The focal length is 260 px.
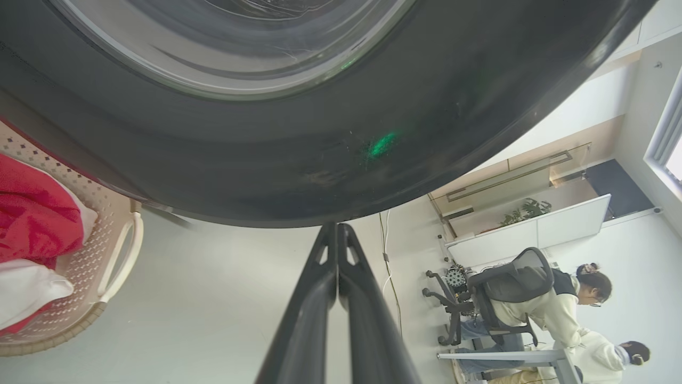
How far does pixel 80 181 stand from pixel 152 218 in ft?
0.56

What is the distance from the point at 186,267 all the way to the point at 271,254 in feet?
0.77

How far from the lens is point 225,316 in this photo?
0.51m

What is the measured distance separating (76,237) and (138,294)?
152mm

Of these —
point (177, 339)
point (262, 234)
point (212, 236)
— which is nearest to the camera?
point (177, 339)

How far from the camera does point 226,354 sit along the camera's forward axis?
0.47 metres

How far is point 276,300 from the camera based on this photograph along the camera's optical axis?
0.64m

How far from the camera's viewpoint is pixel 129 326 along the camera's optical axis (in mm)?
366

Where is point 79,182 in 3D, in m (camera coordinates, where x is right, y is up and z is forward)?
(-0.309, 0.029, 0.295)

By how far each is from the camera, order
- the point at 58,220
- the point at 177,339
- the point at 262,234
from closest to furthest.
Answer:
the point at 58,220 → the point at 177,339 → the point at 262,234

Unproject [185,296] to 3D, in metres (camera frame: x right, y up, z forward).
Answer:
(-0.275, -0.158, 0.453)

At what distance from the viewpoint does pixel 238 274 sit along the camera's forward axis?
22.54 inches

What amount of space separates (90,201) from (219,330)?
30.8 cm

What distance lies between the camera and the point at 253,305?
574 mm

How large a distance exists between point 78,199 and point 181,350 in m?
0.27

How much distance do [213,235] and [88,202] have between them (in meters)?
0.26

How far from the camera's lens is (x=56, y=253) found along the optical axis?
0.858ft

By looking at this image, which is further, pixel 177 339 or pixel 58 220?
pixel 177 339

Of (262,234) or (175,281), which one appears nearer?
(175,281)

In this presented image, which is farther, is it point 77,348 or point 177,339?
point 177,339

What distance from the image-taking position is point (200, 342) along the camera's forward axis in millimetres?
443

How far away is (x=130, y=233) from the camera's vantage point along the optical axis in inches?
11.44

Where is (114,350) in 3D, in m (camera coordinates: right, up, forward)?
(-0.308, -0.195, 0.340)
